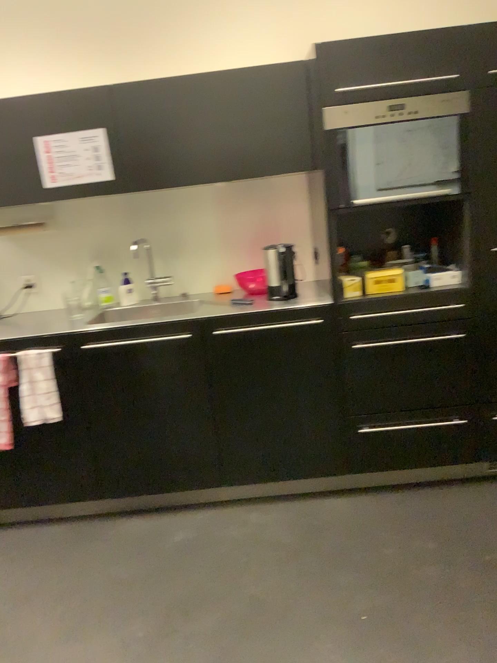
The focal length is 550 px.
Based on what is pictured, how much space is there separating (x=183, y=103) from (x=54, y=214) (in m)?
0.90

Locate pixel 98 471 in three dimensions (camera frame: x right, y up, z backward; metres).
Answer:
(-0.66, -0.66, -2.46)

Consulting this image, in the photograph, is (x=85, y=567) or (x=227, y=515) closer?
(x=85, y=567)

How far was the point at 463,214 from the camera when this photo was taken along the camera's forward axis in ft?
7.33

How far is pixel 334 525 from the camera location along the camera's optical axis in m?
2.29

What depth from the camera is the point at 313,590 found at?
1.92 m

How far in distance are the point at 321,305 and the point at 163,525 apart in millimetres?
1178

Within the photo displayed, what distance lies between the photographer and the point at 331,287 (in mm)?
2420

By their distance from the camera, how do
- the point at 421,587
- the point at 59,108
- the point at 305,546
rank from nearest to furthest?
the point at 421,587 < the point at 305,546 < the point at 59,108

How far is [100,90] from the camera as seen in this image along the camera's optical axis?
7.73 ft

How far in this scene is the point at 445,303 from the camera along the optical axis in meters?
2.30

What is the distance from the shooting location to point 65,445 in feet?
8.06

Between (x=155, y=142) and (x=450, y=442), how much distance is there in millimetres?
1838

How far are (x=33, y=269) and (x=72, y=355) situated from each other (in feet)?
2.57

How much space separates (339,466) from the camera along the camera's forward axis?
247 centimetres

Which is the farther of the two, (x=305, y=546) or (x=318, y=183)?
(x=318, y=183)

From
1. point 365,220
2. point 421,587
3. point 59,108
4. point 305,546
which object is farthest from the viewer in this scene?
point 365,220

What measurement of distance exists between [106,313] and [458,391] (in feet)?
5.23

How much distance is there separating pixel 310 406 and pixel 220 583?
791 mm

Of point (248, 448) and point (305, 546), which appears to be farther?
point (248, 448)

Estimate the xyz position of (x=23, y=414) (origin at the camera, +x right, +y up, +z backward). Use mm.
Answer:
(-952, -383, -2348)

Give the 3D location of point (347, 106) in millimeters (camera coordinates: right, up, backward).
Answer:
(381, 833, -2113)

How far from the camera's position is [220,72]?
7.68ft
